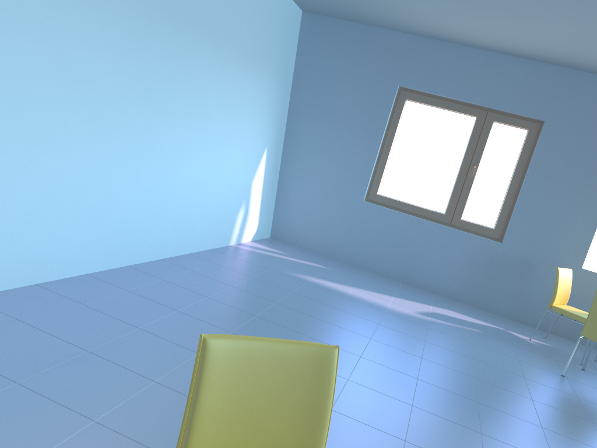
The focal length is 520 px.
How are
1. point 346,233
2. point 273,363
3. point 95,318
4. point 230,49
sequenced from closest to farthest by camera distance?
point 273,363, point 95,318, point 230,49, point 346,233

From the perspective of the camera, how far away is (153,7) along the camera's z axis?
10.3 ft

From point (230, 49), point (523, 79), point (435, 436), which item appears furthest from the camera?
point (523, 79)

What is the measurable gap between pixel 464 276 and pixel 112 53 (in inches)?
157

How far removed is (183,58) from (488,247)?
3.50m

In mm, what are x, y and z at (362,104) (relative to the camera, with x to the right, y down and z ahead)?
(688, -1274, 5524)

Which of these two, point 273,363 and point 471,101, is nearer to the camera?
point 273,363

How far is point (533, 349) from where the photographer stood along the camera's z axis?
4.40 m

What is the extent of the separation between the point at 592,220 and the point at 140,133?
4216 millimetres

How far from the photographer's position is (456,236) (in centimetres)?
534

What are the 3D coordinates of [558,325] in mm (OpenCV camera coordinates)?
(2576, 1001, 5117)

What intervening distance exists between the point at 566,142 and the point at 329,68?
2.50 meters

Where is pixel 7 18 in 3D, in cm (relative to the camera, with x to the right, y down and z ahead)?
(-125, -88, 222)

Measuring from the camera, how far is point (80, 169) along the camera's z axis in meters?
2.88

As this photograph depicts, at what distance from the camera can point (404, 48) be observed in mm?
5360

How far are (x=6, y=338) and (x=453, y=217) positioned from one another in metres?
4.32

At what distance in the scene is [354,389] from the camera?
2670 mm

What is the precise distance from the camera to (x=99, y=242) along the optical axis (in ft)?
10.6

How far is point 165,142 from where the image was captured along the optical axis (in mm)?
3530

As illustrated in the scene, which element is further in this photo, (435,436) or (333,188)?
(333,188)

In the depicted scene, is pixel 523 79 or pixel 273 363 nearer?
pixel 273 363

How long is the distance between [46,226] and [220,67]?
194 centimetres

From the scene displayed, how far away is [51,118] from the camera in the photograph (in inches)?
102
